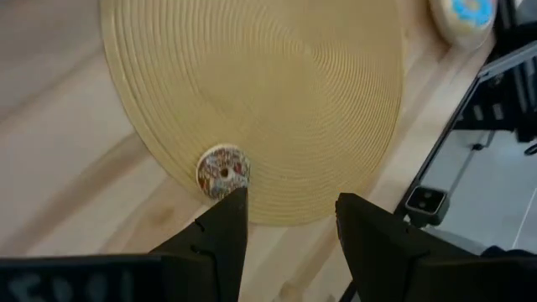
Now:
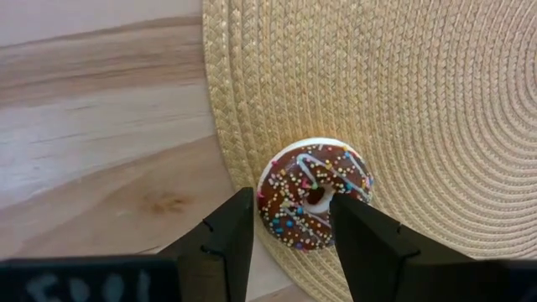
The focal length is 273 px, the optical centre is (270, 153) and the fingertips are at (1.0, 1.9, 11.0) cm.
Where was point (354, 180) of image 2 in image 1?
[235, 158]
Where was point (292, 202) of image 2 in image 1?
[213, 179]
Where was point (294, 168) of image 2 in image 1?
[207, 166]
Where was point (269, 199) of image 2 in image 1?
[205, 186]
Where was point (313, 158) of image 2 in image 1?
[212, 158]
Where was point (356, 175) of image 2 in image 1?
[235, 156]
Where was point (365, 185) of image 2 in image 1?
[241, 159]
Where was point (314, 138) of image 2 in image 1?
[209, 152]
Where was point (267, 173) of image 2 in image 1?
[198, 176]
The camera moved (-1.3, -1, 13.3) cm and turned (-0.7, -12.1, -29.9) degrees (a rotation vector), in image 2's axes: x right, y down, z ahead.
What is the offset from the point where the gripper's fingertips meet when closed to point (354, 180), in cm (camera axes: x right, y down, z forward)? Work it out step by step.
In image 1: (235, 158)
Lens distortion: small
With the camera's turn undone = (235, 158) rotated by (0.7, 12.1, 29.9) degrees = (293, 151)
Shift in x = 293 - 354 = -61 px
Pixels from centre = 293 - 270 = 23 px
Depth = (focal length * move right - pixels from centre * move ahead) / shift = (273 * (-1.3) - 23 * 13.3) / (-61) = (-354.9 - 305.9) / (-61) = -660.8 / (-61) = 10.8 cm
Right of the camera = (x - centre x) * depth / focal length = (354 - 270) * 10.8 / 273 = 3.3 cm
Down from the camera = (y - centre y) * depth / focal length = (180 - 153) * 10.8 / 273 = 1.1 cm
Offset = (right, down, depth) - fingertips = (3.3, 1.1, 10.8) - (1.0, 1.9, 11.0) = (2.3, -0.8, -0.2) cm
Between the fingers? maybe
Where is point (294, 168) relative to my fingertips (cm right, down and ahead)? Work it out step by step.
In image 1: (207, 166)
Lens distortion: small
With the camera's turn undone = (207, 166) rotated by (0.7, 12.1, 29.9) degrees = (266, 145)
Shift in x = 266 - 294 = -28 px
Pixels from centre = 266 - 270 = -4 px
Depth = (focal length * move right - pixels from centre * move ahead) / shift = (273 * (-1.3) - (-4) * 13.3) / (-28) = (-354.9 - (-53.2)) / (-28) = -301.7 / (-28) = 10.8 cm
Right of the camera = (x - centre x) * depth / focal length = (294 - 270) * 10.8 / 273 = 0.9 cm
Down from the camera = (y - centre y) * depth / focal length = (168 - 153) * 10.8 / 273 = 0.6 cm
Offset = (right, down, depth) - fingertips = (0.9, 0.6, 10.8) - (1.0, 1.9, 11.0) = (-0.1, -1.3, -0.2) cm
Between the fingers? maybe
